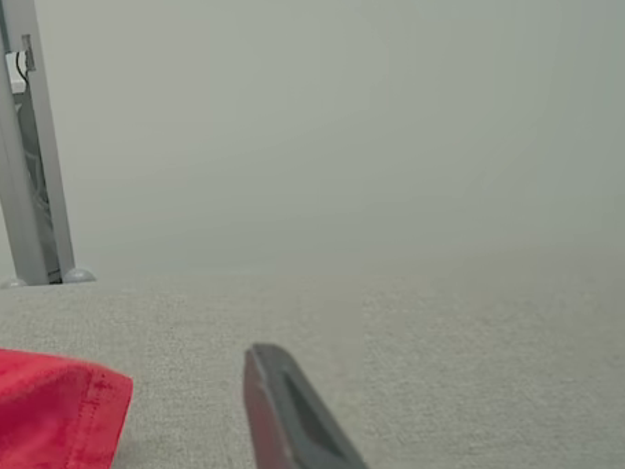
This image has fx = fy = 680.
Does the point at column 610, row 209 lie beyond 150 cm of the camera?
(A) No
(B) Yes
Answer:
A
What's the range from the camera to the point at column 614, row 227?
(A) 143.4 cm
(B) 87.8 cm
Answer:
B
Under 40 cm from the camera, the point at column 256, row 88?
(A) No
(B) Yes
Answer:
A
